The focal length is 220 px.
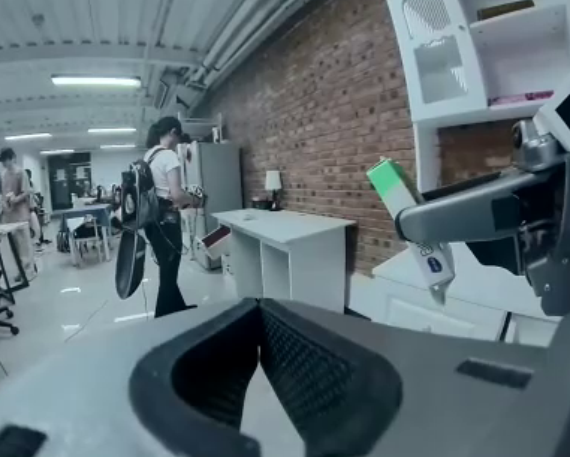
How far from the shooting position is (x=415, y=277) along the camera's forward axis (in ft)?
2.126

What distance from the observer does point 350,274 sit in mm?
1623

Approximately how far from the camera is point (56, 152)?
3090 mm

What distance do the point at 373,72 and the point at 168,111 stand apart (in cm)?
387.7

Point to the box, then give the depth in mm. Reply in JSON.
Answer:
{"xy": [391, 182], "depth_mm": 162}

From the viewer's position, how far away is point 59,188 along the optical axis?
3273 millimetres

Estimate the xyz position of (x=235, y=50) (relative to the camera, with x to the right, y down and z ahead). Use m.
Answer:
(-0.507, -1.957, 1.968)

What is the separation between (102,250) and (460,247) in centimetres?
431.3

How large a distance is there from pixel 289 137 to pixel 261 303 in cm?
201.0

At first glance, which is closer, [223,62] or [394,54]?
[394,54]

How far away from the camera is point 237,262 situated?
6.511 feet

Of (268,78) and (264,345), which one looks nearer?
(264,345)

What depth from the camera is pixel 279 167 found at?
6.995 ft

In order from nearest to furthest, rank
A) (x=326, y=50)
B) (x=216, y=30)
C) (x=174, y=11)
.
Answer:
(x=326, y=50) → (x=174, y=11) → (x=216, y=30)

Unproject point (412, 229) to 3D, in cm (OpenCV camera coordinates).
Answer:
(8.7, 0.3, 14.9)

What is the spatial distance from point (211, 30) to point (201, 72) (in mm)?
573

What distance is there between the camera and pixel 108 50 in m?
1.728

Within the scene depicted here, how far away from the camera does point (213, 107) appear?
3210 millimetres
